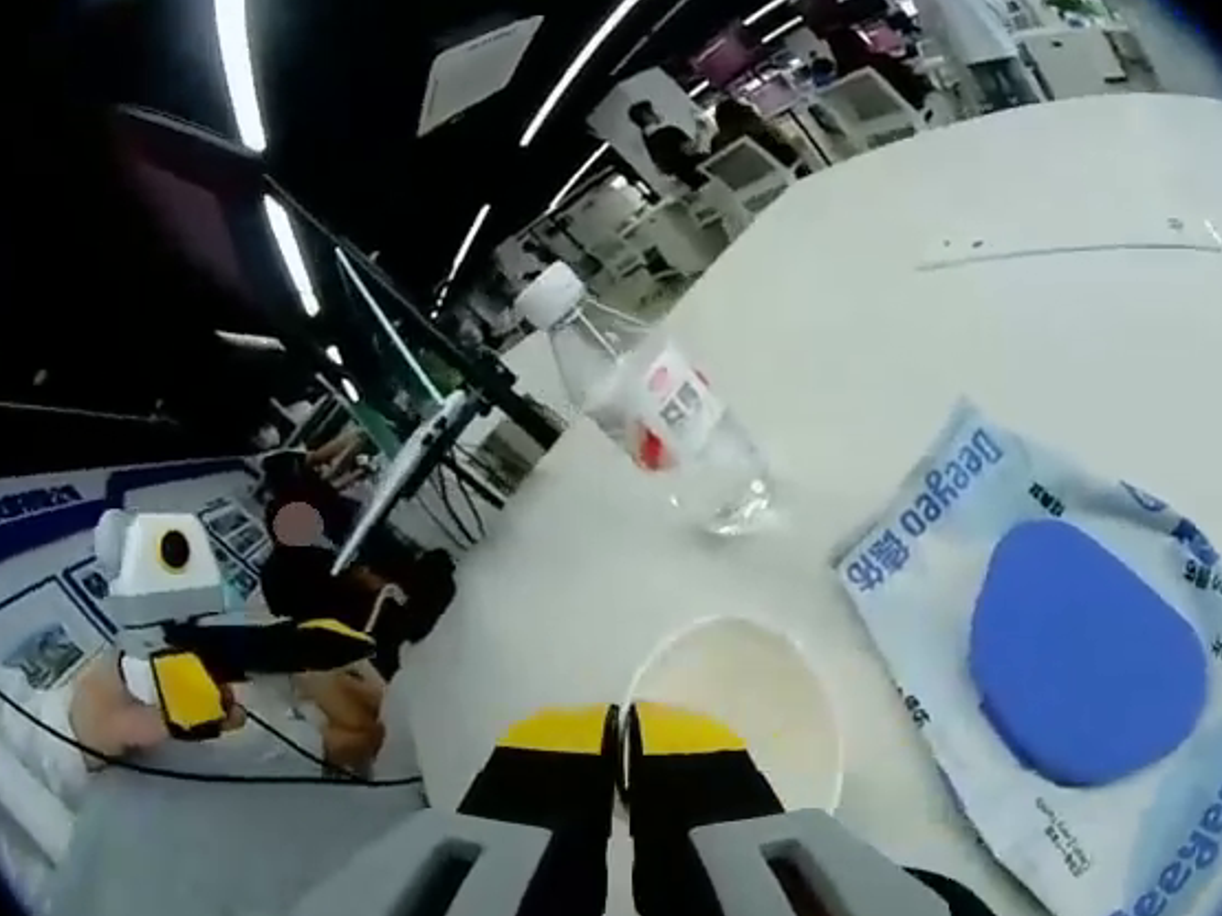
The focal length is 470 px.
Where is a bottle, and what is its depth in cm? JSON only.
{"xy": [628, 379], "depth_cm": 21.1}
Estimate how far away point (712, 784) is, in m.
0.07
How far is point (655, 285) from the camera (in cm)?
441.1
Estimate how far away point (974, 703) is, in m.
0.11
